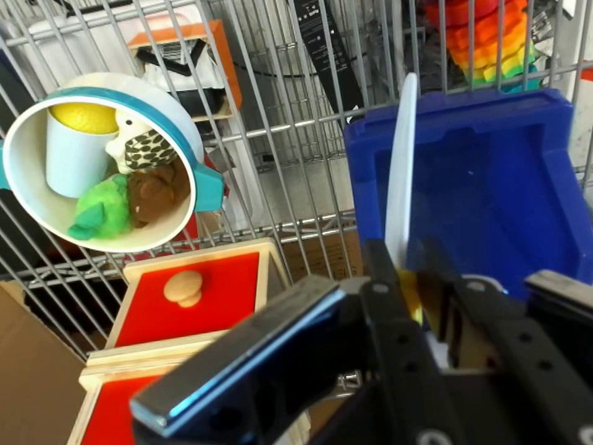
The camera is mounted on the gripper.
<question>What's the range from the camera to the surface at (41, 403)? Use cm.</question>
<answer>It's 48.6 centimetres away.</answer>
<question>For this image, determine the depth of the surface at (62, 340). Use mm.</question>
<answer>Close to 514 millimetres.</answer>
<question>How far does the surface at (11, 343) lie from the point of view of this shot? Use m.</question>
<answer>I'd say 0.467 metres.</answer>
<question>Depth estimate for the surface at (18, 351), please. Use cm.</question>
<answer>The camera is 47.3 centimetres from the surface at (18, 351).</answer>
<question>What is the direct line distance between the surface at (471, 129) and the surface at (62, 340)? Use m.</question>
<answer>Close to 0.474 metres.</answer>
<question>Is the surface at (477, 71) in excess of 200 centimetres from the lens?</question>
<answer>No.</answer>
